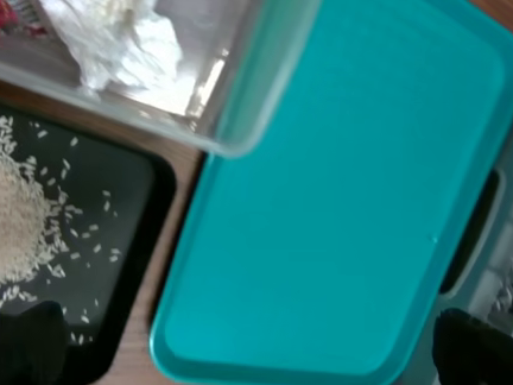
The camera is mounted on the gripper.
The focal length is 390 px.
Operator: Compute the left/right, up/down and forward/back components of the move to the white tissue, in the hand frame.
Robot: 9 cm left; 7 cm up; 17 cm forward
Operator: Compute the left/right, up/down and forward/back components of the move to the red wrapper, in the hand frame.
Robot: 13 cm left; 7 cm up; 16 cm forward
